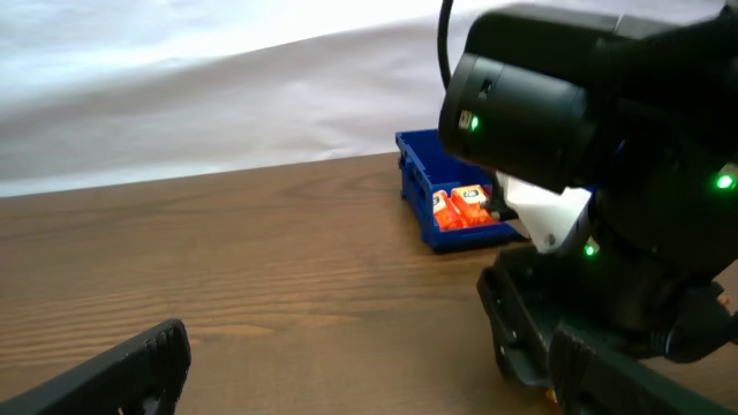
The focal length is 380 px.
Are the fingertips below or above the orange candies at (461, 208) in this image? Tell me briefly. The fingertips appear below the orange candies at (461, 208) in the image.
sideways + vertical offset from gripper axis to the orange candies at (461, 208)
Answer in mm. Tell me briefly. It's 91 mm right and 108 mm down.
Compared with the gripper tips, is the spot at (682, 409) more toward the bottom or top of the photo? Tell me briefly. The spot at (682, 409) is nearer the bottom of the photo than the gripper tips.
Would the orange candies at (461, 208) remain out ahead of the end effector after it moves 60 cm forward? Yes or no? no
